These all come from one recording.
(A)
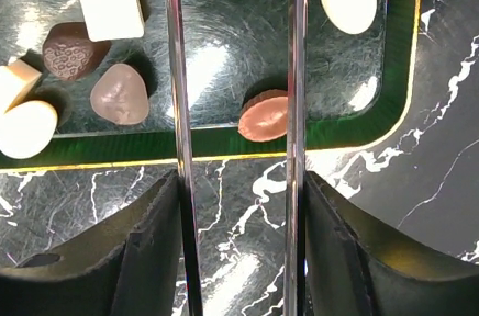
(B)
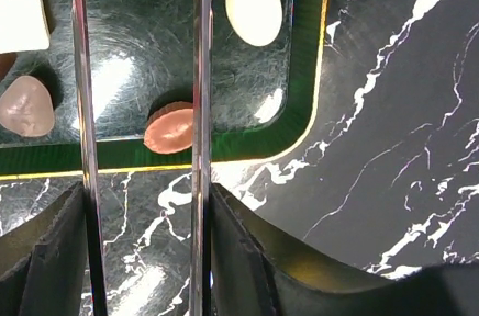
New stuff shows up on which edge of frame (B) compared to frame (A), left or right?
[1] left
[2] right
2
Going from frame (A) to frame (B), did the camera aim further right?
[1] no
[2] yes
2
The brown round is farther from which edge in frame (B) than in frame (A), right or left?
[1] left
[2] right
2
